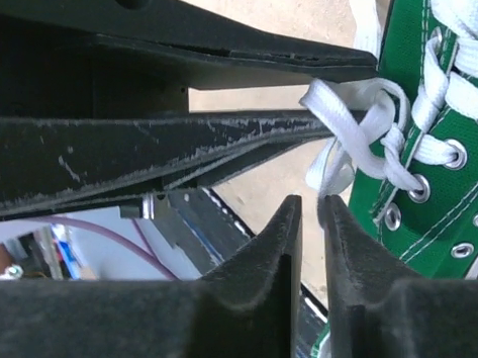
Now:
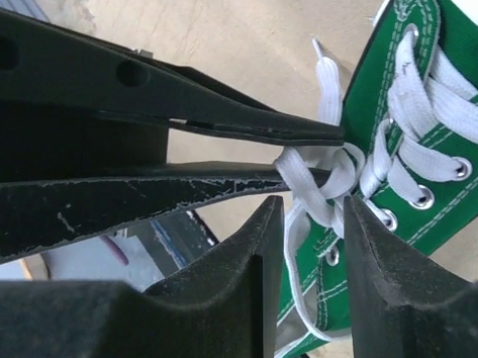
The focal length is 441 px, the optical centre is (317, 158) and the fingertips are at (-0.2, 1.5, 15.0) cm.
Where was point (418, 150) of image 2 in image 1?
out of view
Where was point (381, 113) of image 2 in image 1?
[427, 32]
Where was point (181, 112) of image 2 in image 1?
[189, 38]
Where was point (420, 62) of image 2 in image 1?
out of view
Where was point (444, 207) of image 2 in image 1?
out of view
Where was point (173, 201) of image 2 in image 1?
[191, 146]
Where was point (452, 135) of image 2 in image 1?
out of view
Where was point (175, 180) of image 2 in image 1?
[191, 122]
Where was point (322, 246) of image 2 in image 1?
[377, 206]
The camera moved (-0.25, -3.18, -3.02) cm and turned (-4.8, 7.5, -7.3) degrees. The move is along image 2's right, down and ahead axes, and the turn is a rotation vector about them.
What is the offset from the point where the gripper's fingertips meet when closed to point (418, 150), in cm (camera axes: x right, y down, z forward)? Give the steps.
Same point in image 1: out of view, so can't triangulate
Depth ~ 14.9 cm
Right of the camera = (x - centre x) * depth / focal length = (418 - 317) * 14.9 / 441 = 3.4 cm
Down from the camera = (y - centre y) * depth / focal length = (150 - 158) * 14.9 / 441 = -0.3 cm
From the fingertips = (right, down, depth) - fingertips = (3.4, -0.3, 14.9) - (-0.2, 1.5, 15.0) = (3.6, -1.8, -0.1) cm
Would closing now pinch that exact spot? maybe
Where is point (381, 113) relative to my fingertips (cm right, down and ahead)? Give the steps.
Same point in image 1: (427, 32)
Lens distortion: small
Without the rotation = (427, 32) rotated by (4.8, -7.5, 7.3) degrees = (387, 6)
Disparity in y = 6 - 113 = -107 px
Pixels from centre = 6 - 158 = -152 px
Depth = (focal length * move down - pixels from centre * move ahead) / disparity = (441 * (-3.18) - (-152) * (-3.02)) / (-107) = (-1402.38 - 459.04) / (-107) = -1861.42 / (-107) = 17.4 cm
Right of the camera = (x - centre x) * depth / focal length = (381 - 317) * 17.4 / 441 = 2.5 cm
Down from the camera = (y - centre y) * depth / focal length = (113 - 158) * 17.4 / 441 = -1.8 cm
From the fingertips = (right, down, depth) - fingertips = (2.5, -1.8, 17.4) - (-0.2, 1.5, 15.0) = (2.7, -3.3, 2.4) cm
Would closing now pinch that exact spot? no
